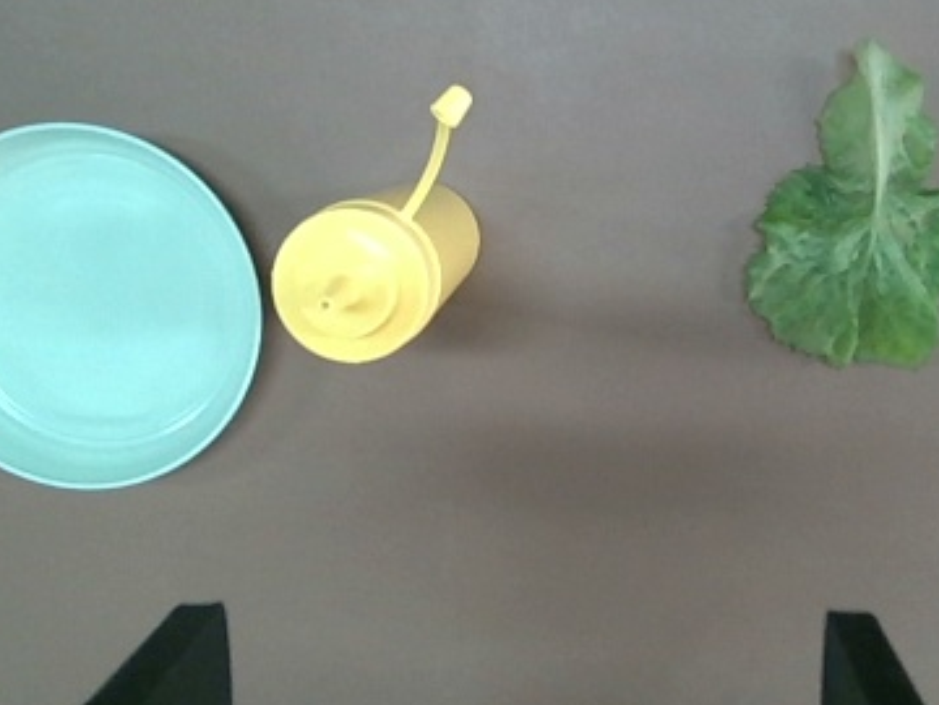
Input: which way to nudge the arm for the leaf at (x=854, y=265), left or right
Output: right
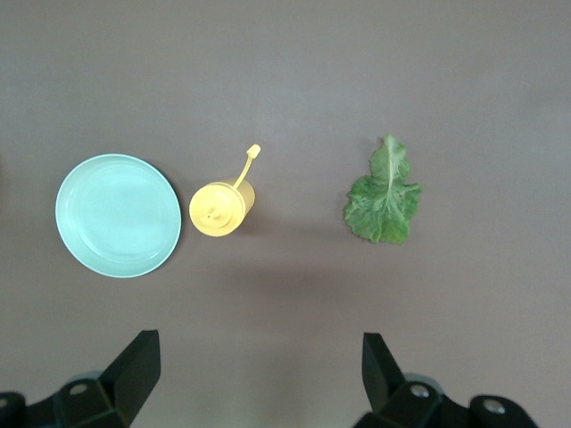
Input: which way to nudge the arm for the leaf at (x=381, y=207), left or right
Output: right
